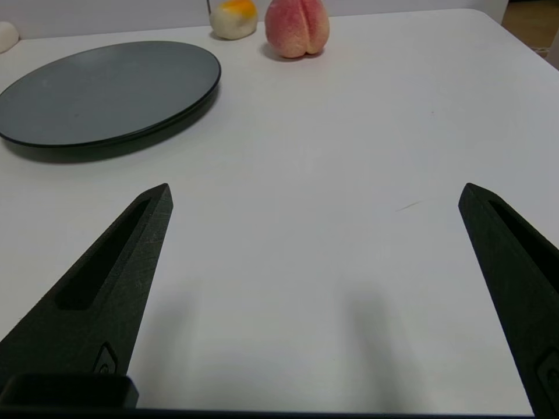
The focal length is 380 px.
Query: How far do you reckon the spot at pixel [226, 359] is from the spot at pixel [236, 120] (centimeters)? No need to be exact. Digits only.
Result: 25
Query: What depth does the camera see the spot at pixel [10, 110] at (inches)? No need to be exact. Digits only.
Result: 15
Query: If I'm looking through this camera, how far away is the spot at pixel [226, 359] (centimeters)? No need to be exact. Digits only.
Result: 19
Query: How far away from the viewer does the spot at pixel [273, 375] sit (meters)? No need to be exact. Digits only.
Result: 0.18
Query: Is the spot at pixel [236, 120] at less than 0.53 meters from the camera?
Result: yes
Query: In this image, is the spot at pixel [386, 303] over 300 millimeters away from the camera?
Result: no
